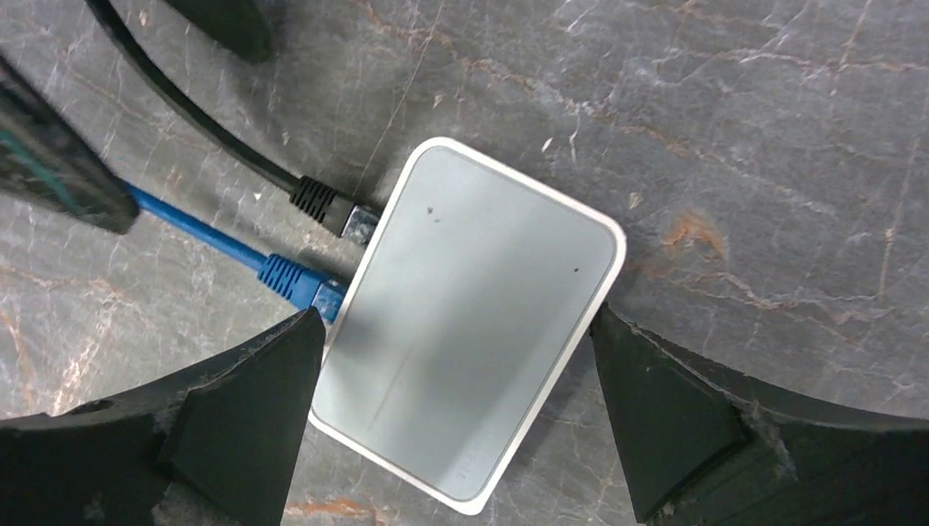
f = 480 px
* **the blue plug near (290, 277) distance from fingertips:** 2 in
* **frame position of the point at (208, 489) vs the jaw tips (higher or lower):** lower
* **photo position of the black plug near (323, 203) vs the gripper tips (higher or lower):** higher
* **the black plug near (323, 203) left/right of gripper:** left
